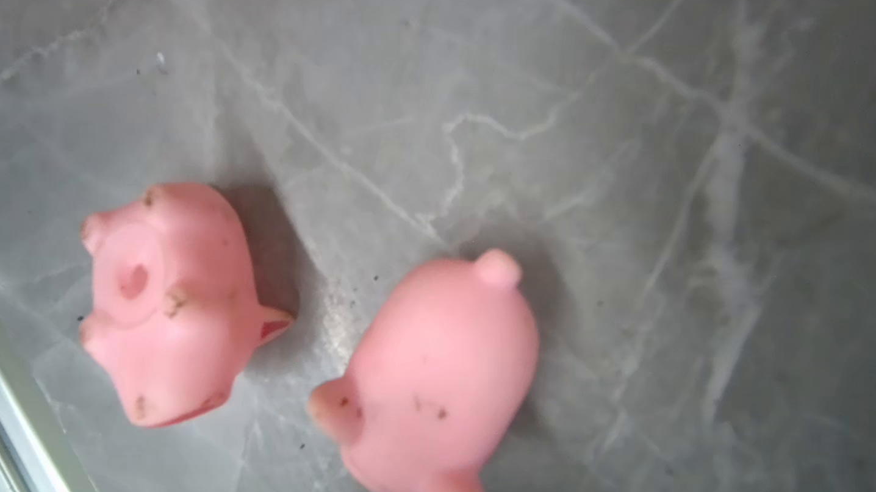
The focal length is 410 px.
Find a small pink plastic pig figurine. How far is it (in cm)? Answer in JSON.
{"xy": [178, 324], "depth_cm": 7.2}
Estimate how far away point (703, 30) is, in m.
0.07
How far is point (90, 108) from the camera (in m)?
0.11
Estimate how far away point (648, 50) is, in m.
0.08
